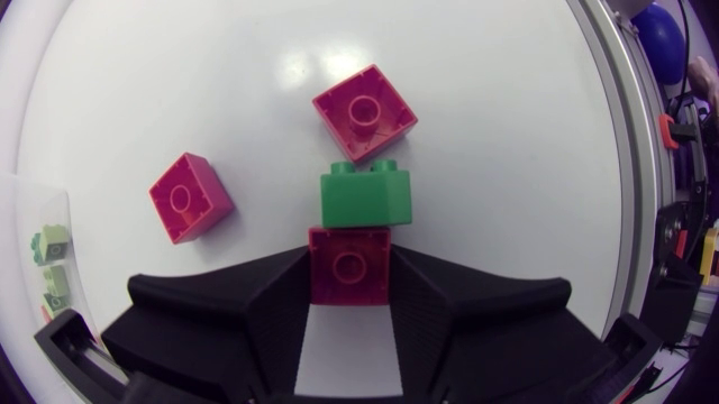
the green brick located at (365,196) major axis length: 3.1cm.
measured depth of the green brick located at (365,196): 8.8cm.
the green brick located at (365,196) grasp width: 1.9cm.
